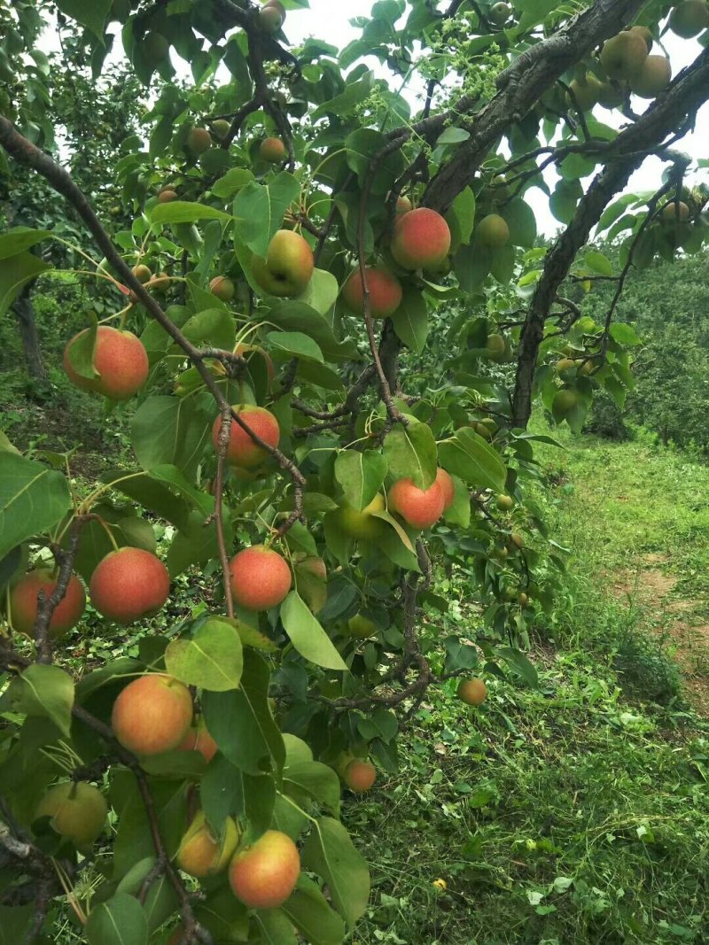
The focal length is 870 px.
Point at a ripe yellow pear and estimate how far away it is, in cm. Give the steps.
Pixel: (206, 847)
Edges: (184, 871), (232, 820)
Span in the image = √((232 - 184)² + (871 - 820)²) = 70 px
Real span ≈ 5.6 cm
Distance = focal length · real span / span in the image = 870 · 5.6 / 70 = 69.6 cm
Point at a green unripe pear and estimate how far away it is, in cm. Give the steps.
Pixel: (74, 812)
Edges: (47, 791), (100, 832)
Span in the image = √((100 - 47)² + (832 - 791)²) = 67 px
Real span ≈ 5.8 cm
Distance = focal length · real span / span in the image = 870 · 5.8 / 67 = 75.3 cm
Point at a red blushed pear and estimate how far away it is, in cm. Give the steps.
Pixel: (112, 364)
Edges: (65, 355), (149, 370)
Span in the image = √((149 - 65)² + (370 - 355)²) = 85 px
Real span ≈ 7.6 cm
Distance = focal length · real span / span in the image = 870 · 7.6 / 85 = 77.8 cm
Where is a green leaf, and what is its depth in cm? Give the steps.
Pixel: (245, 720)
Edges: (244, 651), (253, 774)
Span in the image = √((253 - 244)² + (774 - 651)²) = 123 px
Real span ≈ 9.3 cm
Distance = focal length · real span / span in the image = 870 · 9.3 / 123 = 65.8 cm
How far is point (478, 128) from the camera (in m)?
1.001
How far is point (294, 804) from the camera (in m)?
0.782
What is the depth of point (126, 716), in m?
0.648
